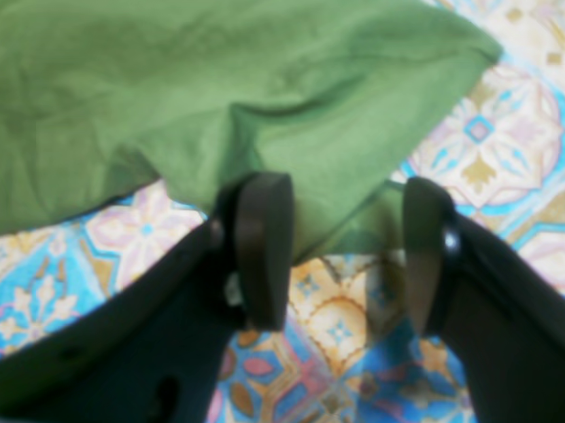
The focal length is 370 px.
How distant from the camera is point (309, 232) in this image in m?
0.173

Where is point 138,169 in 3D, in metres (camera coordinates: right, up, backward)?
(-0.075, 0.022, -0.213)

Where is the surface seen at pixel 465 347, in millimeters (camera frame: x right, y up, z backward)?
(43, -32, -81)

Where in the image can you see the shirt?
(177, 93)

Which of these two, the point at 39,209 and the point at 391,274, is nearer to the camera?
the point at 391,274

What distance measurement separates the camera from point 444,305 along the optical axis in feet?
0.286

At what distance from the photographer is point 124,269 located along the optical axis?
0.235 meters

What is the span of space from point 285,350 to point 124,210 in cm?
12.9

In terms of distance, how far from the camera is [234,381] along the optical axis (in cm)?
19.6

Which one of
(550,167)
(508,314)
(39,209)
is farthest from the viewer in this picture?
(39,209)

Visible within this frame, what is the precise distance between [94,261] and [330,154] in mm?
161

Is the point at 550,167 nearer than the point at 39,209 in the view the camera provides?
Yes

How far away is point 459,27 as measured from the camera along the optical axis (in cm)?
18.2

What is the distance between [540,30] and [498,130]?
0.197 feet

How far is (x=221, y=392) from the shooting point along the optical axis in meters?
0.197

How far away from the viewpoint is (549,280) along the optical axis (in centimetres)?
15.6

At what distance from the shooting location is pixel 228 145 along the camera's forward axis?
0.191m

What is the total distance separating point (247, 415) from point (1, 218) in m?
0.188
